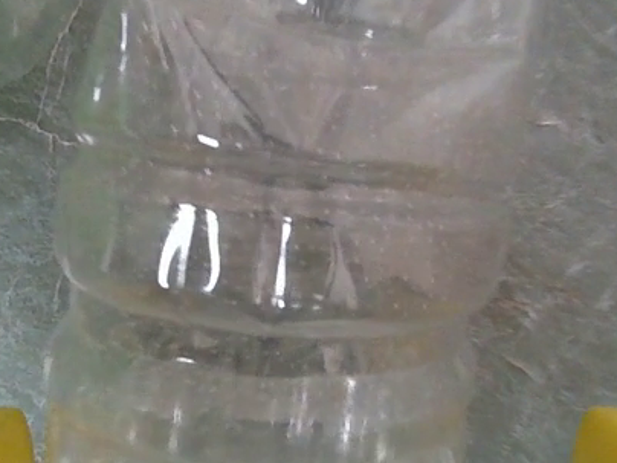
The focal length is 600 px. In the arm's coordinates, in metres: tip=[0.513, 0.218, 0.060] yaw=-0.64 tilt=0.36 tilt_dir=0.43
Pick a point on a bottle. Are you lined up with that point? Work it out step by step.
Bottle: at (303, 101)
Going straight down, the gripper lands at: (276, 359)
Offset right in the picture ≈ 0.006 m
Offset up in the picture ≈ 0.053 m
Picture right, in the arm's axes = (cos(yaw), sin(yaw)) = (cos(-0.64), sin(-0.64)) = (0.802, -0.597)
Picture up, in the arm's axes = (-sin(yaw), cos(yaw)) = (0.597, 0.802)
Move = offset right × picture right + offset up × picture up = 0.006 × (0.802, -0.597) + 0.053 × (0.597, 0.802) = (0.036, 0.039) m
New position = tip + move = (0.513, 0.218) + (0.036, 0.039) = (0.549, 0.257) m
Distance to move = √(0.036² + 0.039²) = 0.053 m
Lined up (within 0.02 m)? 0.053 ≥ 0.02, so no
